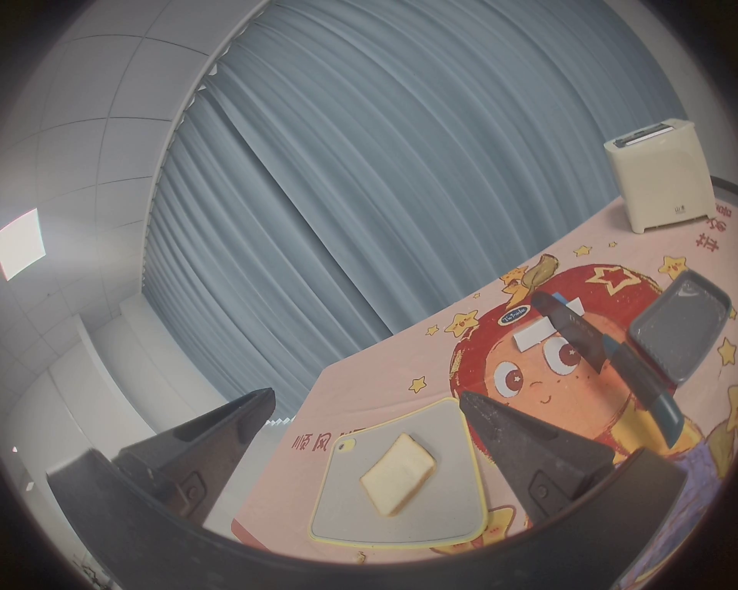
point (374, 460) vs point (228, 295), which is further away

point (228, 295)

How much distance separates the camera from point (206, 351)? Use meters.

2.02 m

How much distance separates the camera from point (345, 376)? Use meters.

0.56 m

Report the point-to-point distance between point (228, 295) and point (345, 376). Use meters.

1.42 m

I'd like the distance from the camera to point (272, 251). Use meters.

1.14 m

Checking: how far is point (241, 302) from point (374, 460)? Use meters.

1.56 m

